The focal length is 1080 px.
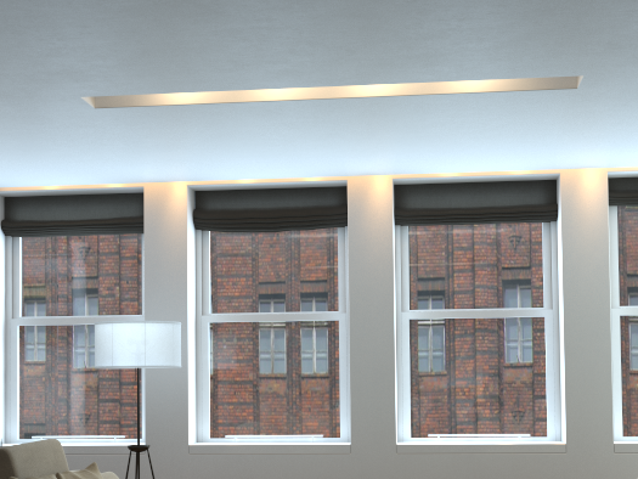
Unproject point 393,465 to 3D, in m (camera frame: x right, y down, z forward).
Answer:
(0.64, 1.96, 9.24)

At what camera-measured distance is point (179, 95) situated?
6.87m

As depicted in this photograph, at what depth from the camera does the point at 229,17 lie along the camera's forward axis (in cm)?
523

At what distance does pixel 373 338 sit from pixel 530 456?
1.68 m

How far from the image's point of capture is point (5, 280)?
1016 centimetres

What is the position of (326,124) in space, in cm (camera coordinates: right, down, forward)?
(5, -78, 746)

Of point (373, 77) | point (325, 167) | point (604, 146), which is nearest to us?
point (373, 77)

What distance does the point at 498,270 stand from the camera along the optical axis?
31.9 feet

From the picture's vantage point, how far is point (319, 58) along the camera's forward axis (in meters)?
5.93

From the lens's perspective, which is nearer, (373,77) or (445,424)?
(373,77)

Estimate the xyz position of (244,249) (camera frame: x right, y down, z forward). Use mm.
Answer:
(-687, 99, 9992)

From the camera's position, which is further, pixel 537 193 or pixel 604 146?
pixel 537 193

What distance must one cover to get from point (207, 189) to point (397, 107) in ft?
10.9

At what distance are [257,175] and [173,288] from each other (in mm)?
1295

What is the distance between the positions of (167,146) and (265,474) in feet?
10.2

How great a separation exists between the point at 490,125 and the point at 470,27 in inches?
86.1

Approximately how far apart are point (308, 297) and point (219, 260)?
90 centimetres

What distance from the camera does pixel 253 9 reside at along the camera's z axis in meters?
5.12

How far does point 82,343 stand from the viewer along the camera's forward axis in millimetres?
10016

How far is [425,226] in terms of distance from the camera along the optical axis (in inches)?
387

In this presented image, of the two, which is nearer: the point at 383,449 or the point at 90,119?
the point at 90,119

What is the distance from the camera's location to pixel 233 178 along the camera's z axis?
370 inches

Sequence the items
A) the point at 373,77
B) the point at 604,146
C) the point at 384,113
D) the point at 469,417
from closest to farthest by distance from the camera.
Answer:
the point at 373,77 → the point at 384,113 → the point at 604,146 → the point at 469,417
